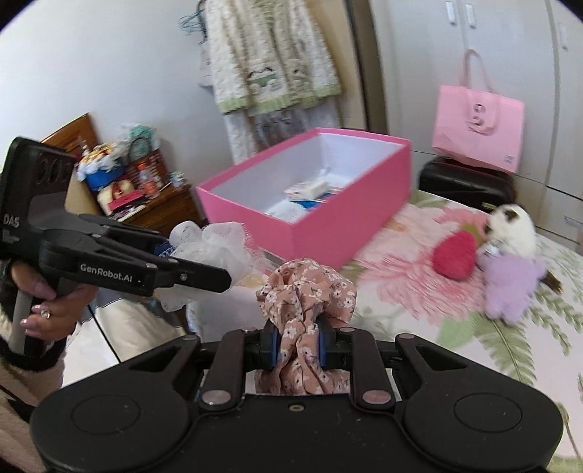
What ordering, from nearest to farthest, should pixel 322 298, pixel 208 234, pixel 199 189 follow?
1. pixel 322 298
2. pixel 208 234
3. pixel 199 189

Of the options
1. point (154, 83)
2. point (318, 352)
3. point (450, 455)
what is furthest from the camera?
point (154, 83)

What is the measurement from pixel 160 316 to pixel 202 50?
1413mm

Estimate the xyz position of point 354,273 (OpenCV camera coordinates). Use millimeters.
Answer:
(74, 18, 343)

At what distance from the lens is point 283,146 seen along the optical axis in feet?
1.515

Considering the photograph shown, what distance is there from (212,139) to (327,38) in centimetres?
91.2

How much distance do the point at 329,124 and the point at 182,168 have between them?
2.907 ft

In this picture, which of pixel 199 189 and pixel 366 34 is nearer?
pixel 199 189

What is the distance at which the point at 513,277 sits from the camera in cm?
24.2

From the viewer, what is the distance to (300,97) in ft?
3.323

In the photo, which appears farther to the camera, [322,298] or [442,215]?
[442,215]

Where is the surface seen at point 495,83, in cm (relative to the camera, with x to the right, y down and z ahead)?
(68.2, -60.5, 59.1)

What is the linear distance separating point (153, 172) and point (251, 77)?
646mm

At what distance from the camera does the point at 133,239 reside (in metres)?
0.214

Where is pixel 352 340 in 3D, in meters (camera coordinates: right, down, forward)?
(0.020, 0.028, 0.091)

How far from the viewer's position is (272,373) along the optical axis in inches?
3.97

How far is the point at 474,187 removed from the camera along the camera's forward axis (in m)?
0.716

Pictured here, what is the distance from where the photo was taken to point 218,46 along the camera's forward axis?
0.759 m

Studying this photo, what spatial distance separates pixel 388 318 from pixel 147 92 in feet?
5.159

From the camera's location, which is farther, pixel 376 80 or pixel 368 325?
pixel 376 80

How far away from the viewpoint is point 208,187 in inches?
15.25

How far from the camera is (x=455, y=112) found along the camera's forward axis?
2.317 feet

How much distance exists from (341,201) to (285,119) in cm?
130.6
